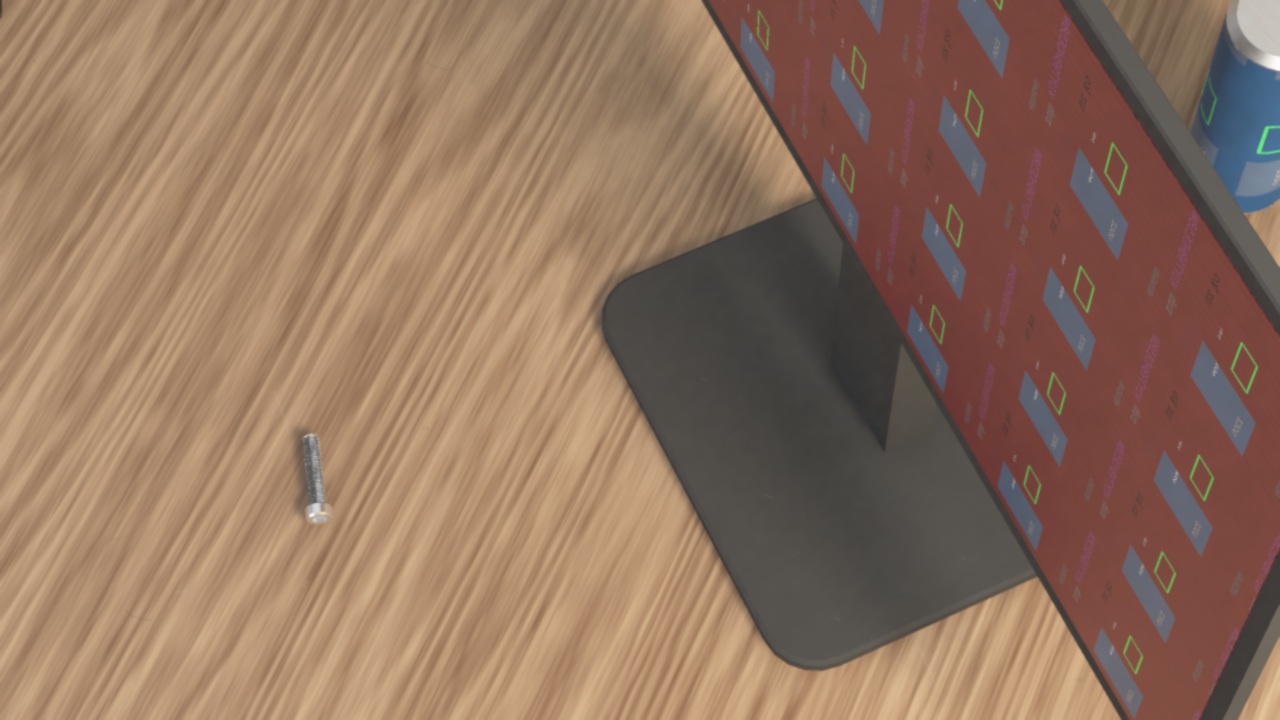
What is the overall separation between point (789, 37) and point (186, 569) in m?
0.382

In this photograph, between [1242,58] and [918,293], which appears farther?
[1242,58]

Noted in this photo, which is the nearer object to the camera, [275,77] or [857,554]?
[857,554]

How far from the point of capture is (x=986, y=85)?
0.968 meters

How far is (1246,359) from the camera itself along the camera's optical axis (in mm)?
852

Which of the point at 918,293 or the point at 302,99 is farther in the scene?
the point at 302,99

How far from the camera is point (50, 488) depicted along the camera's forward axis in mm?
1326

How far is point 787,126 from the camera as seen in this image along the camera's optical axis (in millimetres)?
1217

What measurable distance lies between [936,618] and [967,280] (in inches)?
10.19

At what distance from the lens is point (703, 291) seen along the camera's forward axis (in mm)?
1360

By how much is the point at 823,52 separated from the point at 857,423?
0.252 meters

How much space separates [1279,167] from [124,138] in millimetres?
565

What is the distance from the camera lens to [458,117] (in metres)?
1.418

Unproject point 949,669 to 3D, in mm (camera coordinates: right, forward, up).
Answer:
(139, 1280, -139)

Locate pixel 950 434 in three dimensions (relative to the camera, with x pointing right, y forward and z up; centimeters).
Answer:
(14.5, 132.3, -3.5)

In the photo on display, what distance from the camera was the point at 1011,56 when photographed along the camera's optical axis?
3.067 feet

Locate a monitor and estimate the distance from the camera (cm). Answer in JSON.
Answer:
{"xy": [1020, 328], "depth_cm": 103.5}

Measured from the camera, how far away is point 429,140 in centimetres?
141.2
